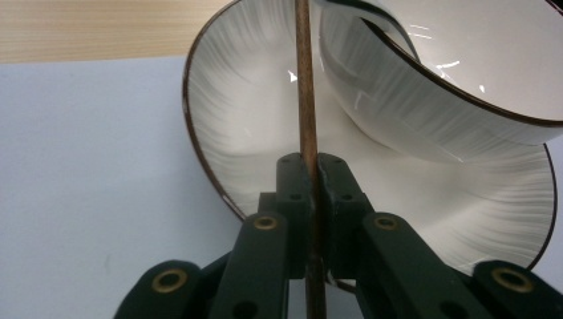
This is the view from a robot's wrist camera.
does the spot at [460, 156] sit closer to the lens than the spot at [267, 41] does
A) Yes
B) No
A

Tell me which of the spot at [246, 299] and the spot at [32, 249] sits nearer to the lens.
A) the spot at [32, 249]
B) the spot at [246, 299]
B

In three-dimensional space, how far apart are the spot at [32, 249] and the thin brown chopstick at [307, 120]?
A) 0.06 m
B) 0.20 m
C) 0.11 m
C

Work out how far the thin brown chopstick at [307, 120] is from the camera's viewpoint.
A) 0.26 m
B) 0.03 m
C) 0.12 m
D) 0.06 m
C

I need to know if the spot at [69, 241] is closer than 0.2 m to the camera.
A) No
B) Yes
B

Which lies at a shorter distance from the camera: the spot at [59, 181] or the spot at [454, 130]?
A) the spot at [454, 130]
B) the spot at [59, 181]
A

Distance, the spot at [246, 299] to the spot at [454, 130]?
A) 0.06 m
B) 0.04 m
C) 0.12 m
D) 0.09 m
D

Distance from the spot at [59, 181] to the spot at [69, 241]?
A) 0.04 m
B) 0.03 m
B

